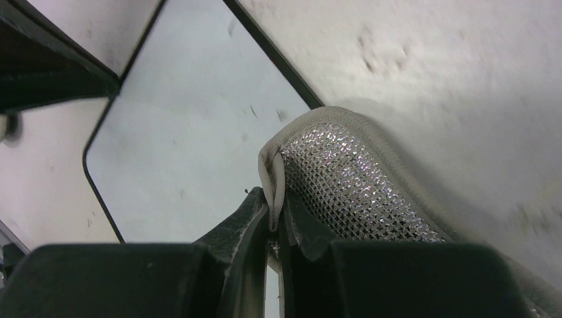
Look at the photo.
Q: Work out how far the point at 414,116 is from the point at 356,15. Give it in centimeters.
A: My estimate is 5.2 cm.
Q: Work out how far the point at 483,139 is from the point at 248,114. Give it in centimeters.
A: My estimate is 11.3 cm.
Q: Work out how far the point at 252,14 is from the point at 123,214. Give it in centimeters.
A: My estimate is 19.5 cm.
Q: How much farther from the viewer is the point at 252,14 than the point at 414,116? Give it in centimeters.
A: by 3.5 cm
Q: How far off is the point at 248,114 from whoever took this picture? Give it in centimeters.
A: Looks like 16.6 cm.
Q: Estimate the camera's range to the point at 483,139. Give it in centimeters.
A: The depth is 11.1 cm.
